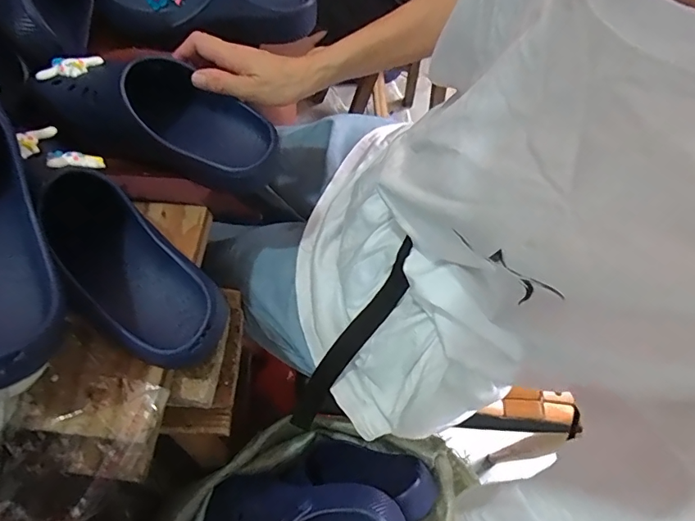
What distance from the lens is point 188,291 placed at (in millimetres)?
372

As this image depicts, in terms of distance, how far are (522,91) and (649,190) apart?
7.1cm

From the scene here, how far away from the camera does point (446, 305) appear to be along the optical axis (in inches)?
15.08

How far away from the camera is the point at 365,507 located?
22.93 inches

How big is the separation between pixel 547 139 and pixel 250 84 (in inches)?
12.14

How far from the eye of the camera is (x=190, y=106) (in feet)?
1.480

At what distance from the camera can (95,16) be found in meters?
0.508

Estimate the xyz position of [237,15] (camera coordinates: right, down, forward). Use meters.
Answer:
(-0.132, -0.292, 0.530)

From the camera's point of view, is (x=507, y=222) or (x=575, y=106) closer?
(x=575, y=106)

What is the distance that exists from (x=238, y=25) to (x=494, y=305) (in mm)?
440

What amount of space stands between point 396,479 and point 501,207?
0.587 meters

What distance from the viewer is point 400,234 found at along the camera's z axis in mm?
440

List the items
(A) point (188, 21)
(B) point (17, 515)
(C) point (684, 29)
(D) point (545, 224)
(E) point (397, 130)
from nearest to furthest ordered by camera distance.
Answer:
1. (C) point (684, 29)
2. (D) point (545, 224)
3. (B) point (17, 515)
4. (A) point (188, 21)
5. (E) point (397, 130)

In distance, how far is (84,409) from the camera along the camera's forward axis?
13.07 inches

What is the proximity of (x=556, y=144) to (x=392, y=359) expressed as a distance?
29.8 cm

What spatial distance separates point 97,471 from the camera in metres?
0.330

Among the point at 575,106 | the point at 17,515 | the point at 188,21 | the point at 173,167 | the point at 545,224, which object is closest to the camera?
the point at 575,106

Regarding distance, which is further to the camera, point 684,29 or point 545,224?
point 545,224

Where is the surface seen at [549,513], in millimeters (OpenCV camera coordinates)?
(111, 140, 274)

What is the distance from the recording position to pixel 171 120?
0.442m

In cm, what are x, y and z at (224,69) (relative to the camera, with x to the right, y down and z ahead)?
(-11.9, -18.6, 43.1)

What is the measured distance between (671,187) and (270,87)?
35.4 centimetres

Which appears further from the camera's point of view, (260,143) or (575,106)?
(260,143)
